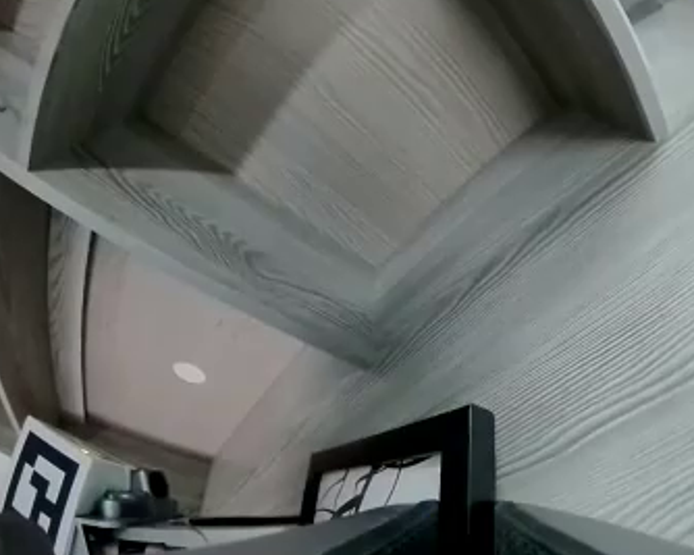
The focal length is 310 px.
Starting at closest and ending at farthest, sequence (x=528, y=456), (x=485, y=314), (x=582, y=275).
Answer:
(x=528, y=456) → (x=582, y=275) → (x=485, y=314)

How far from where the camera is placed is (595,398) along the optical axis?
0.280 feet

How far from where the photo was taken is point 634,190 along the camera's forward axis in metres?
0.119

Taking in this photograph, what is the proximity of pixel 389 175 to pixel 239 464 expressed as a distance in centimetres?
41.4

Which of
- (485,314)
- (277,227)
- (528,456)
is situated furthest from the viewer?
(277,227)

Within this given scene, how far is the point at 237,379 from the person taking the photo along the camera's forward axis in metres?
0.454

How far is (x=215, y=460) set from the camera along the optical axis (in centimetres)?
56.7

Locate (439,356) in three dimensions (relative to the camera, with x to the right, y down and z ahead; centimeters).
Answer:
(5.3, 4.6, 17.7)

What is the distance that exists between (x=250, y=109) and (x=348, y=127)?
0.273 feet

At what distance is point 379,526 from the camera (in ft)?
0.247

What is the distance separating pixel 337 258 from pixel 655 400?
0.279 meters

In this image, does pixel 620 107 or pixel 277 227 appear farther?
pixel 277 227

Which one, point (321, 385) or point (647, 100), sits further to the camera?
point (321, 385)

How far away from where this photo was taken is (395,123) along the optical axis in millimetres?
263

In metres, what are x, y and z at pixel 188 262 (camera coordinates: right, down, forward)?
(-0.101, -0.011, 0.209)

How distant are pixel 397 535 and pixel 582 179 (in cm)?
20.8

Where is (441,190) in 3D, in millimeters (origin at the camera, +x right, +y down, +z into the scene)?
(83, -84, 287)

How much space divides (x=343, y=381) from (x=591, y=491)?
8.30 inches

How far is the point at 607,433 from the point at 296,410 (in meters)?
0.296

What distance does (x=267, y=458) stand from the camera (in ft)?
1.078

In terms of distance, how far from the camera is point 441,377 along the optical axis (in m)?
0.165

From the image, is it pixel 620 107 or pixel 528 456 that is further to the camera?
pixel 620 107

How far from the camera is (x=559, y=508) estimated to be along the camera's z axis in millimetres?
73
